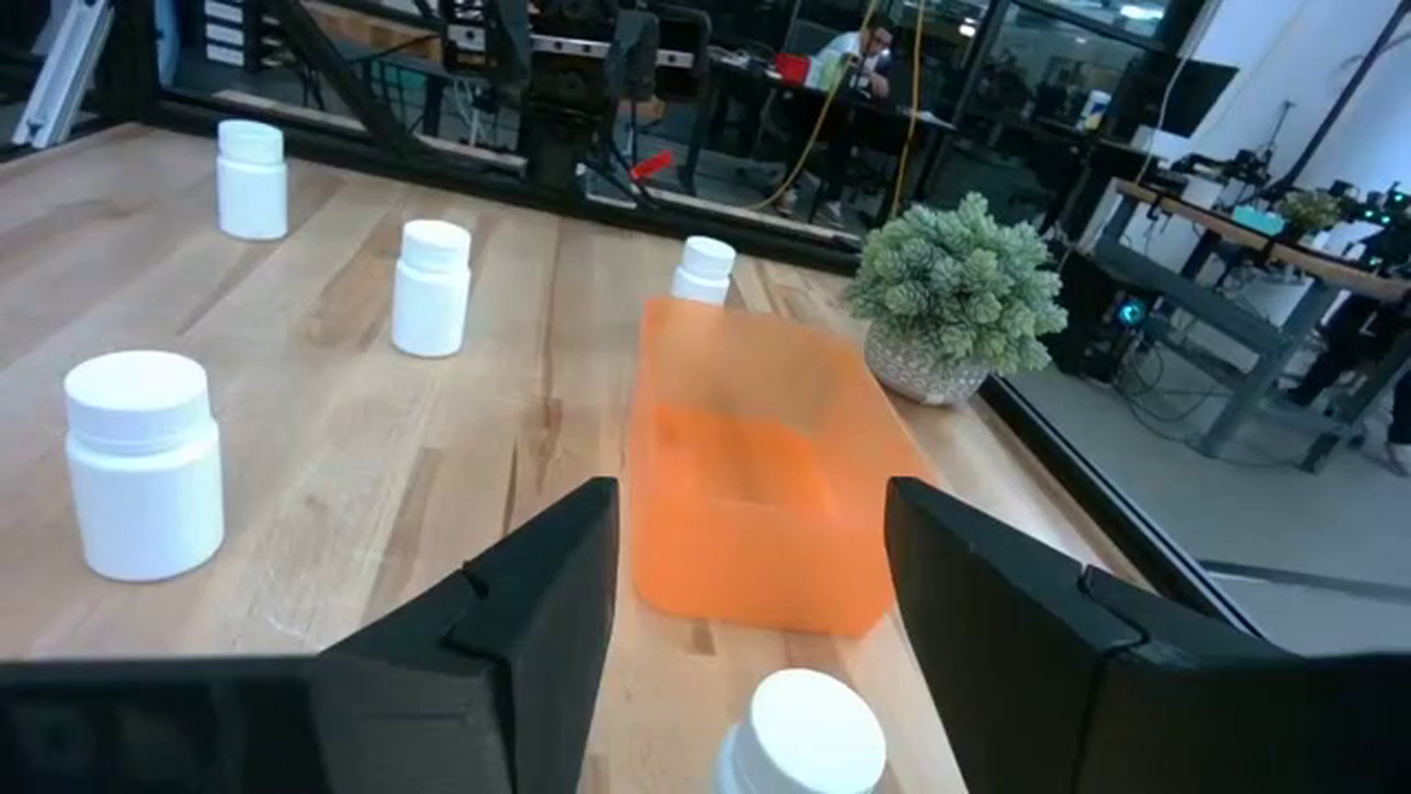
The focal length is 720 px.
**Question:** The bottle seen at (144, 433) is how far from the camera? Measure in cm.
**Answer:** about 22.5 cm

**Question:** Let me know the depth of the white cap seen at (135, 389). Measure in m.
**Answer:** about 0.227 m

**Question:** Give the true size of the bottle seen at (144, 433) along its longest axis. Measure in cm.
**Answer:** about 8.1 cm

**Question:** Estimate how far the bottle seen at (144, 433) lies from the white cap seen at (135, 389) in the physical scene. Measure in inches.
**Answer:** about 0.6 in

